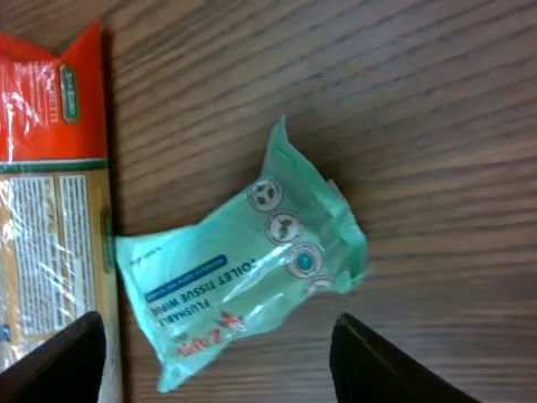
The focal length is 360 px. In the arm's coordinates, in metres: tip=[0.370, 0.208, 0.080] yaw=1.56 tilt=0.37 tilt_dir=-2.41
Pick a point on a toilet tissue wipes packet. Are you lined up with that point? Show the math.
Toilet tissue wipes packet: pixel (236, 274)
Spot straight below the gripper: (250, 266)
Offset right in the picture ≈ -0.005 m
Offset up in the picture ≈ -0.005 m
Picture right, in the arm's axes = (cos(yaw), sin(yaw)) = (cos(1.56), sin(1.56)) = (0.011, 1.000)
Picture up, in the arm's axes = (-sin(yaw), cos(yaw)) = (-1.000, 0.011)
Move = offset right × picture right + offset up × picture up = -0.005 × (0.011, 1.000) + (-0.005) × (-1.000, 0.011) = (0.005, -0.005) m
Target = tip + move = (0.370, 0.208) + (0.005, -0.005) = (0.375, 0.203) m
Distance to move = √(0.005² + (-0.005)²) = 0.007 m
Lined up (within 0.02 m)? 0.007 < 0.02, so yes
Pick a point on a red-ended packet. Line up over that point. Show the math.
Red-ended packet: pixel (18, 123)
Spot straight below the gripper: (250, 266)
Offset right in the picture ≈ -0.100 m
Offset up in the picture ≈ 0.057 m
Picture right, in the arm's axes = (cos(yaw), sin(yaw)) = (cos(1.56), sin(1.56)) = (0.011, 1.000)
Picture up, in the arm's axes = (-sin(yaw), cos(yaw)) = (-1.000, 0.011)
Move = offset right × picture right + offset up × picture up = -0.100 × (0.011, 1.000) + 0.057 × (-1.000, 0.011) = (-0.058, -0.099) m
Target = tip + move = (0.370, 0.208) + (-0.058, -0.099) = (0.312, 0.109) m
Distance to move = √((-0.058)² + (-0.099)²) = 0.115 m
Lined up to begin with (within 0.02 m)? 0.115 ≥ 0.02, so no
